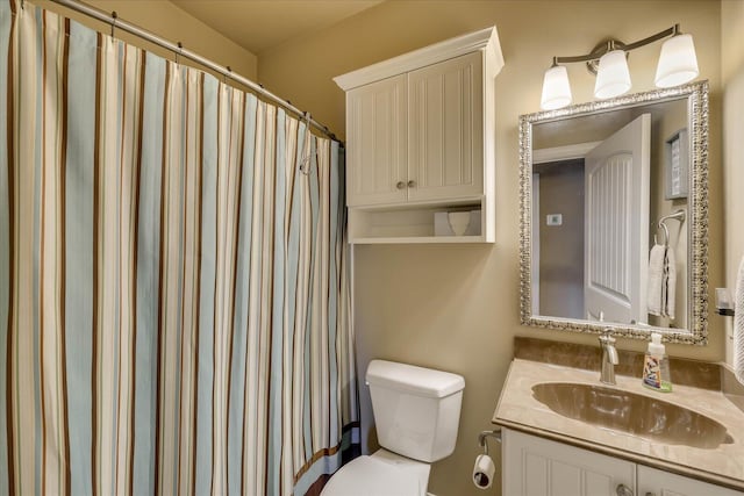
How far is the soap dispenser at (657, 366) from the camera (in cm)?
107.3
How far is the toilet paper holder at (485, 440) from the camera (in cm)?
106.4
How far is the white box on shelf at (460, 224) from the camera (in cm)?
148.4
